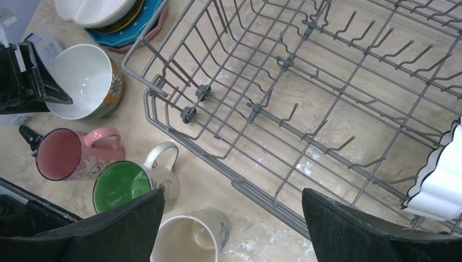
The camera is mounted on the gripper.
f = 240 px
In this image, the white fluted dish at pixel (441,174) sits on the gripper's right.
